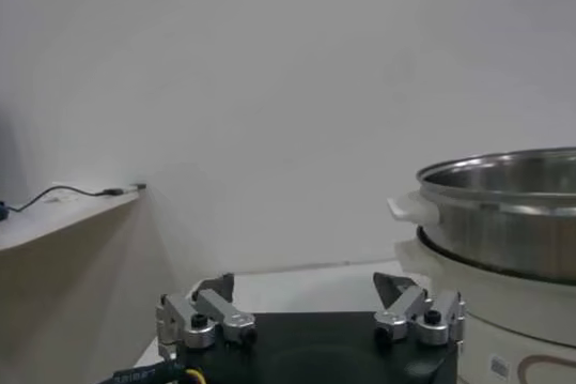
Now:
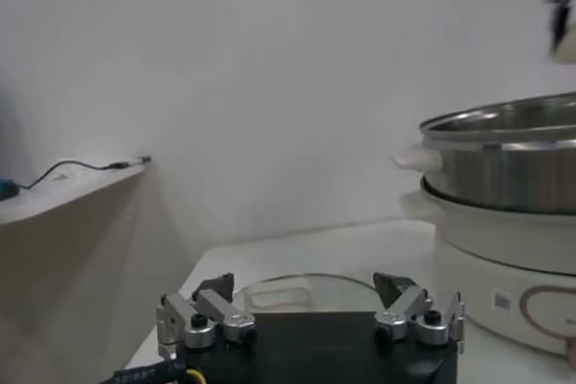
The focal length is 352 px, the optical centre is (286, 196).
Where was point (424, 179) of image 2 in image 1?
[421, 229]
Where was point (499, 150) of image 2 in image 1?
[497, 210]
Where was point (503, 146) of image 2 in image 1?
[501, 206]
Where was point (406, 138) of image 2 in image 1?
[404, 184]
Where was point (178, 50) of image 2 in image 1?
[181, 82]
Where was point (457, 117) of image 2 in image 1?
[456, 165]
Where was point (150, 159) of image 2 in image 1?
[145, 187]
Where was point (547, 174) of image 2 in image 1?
[547, 240]
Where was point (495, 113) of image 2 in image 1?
[493, 163]
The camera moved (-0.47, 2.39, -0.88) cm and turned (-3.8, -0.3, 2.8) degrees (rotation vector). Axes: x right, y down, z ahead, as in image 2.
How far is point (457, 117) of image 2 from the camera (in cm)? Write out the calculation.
In image 1: (456, 165)
Lens distortion: small
With the camera's turn undone = (456, 165) rotated by (3.8, 0.3, -2.8) degrees = (457, 133)
Disparity in y = 133 − 117 = 16 px
Pixels from centre = 133 − 196 = -63 px
Depth = (focal length × move down − pixels from centre × move ahead) / disparity = (352 × 2.39 − (-63) × (-0.88)) / 16 = (841.28 − 55.44) / 16 = 785.84 / 16 = 49.1 cm
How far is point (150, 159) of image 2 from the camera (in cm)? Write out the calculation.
In image 1: (145, 187)
Lens distortion: small
With the camera's turn undone = (145, 187) rotated by (3.8, 0.3, -2.8) degrees = (146, 170)
Disparity in y = 170 − 159 = 11 px
Pixels from centre = 170 − 196 = -26 px
Depth = (focal length × move down − pixels from centre × move ahead) / disparity = (352 × 2.39 − (-26) × (-0.88)) / 11 = (841.28 − 22.88) / 11 = 818.4 / 11 = 74.4 cm
